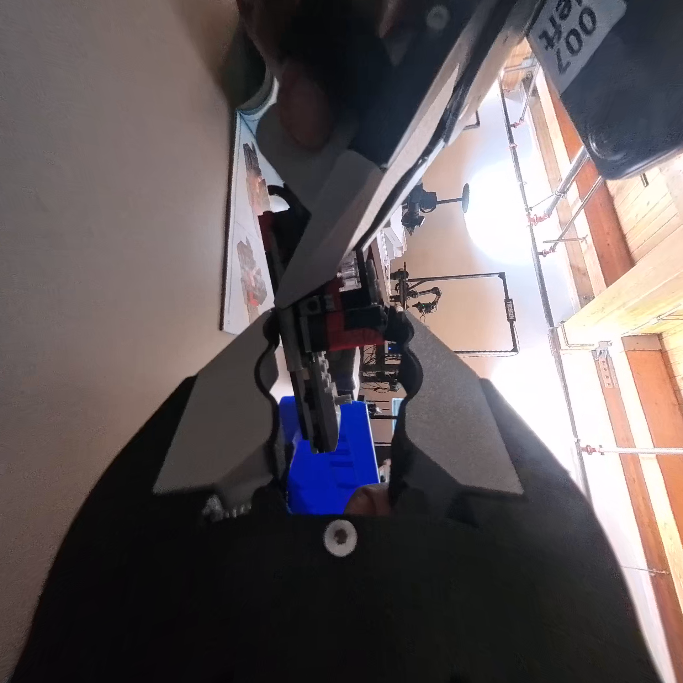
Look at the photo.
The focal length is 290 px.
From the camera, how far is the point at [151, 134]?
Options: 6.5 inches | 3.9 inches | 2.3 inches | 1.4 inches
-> 6.5 inches
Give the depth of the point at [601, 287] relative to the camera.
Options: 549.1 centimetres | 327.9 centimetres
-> 327.9 centimetres
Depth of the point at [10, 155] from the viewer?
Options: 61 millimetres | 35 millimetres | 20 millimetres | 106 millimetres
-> 106 millimetres
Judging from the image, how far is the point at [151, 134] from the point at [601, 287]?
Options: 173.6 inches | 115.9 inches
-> 173.6 inches
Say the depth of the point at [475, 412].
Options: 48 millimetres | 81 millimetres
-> 81 millimetres
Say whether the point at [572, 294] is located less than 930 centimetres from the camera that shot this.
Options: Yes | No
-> Yes
